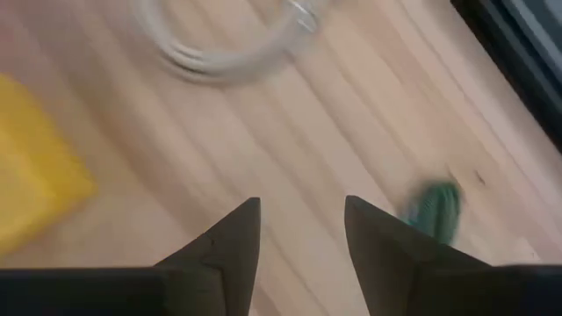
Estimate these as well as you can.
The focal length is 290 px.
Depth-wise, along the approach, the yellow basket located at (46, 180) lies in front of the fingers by 0.068 metres.
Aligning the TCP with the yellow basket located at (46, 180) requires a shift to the left.
